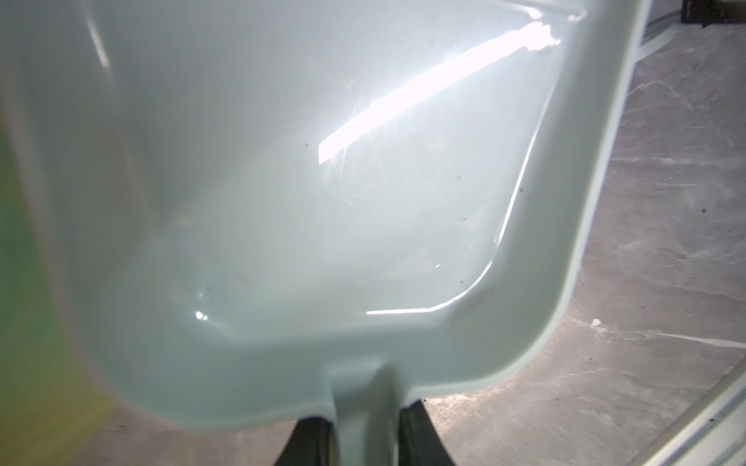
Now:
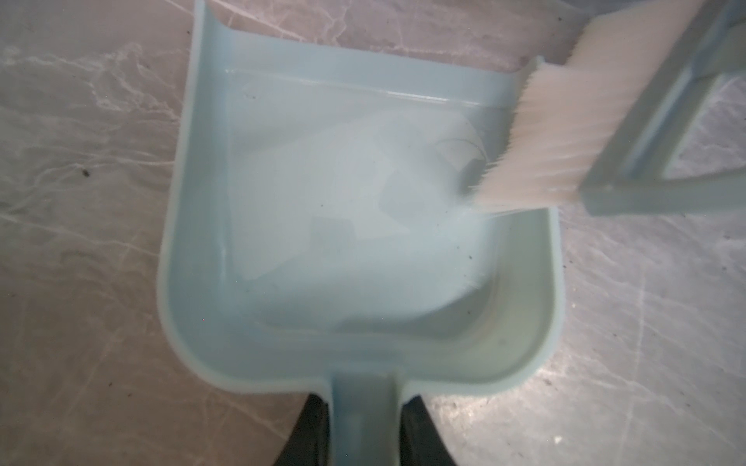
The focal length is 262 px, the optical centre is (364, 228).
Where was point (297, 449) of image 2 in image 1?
on the gripper
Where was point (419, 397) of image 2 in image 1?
on the gripper
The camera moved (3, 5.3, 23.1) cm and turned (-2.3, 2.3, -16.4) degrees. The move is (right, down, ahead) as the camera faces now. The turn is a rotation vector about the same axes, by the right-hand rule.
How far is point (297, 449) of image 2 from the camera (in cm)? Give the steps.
Match in image 1: it moves with the camera, so can't triangulate
Depth by eye ~ 6.4 cm
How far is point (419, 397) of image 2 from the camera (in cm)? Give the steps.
Match in image 1: it moves with the camera, so can't triangulate
Depth by eye ~ 8.2 cm
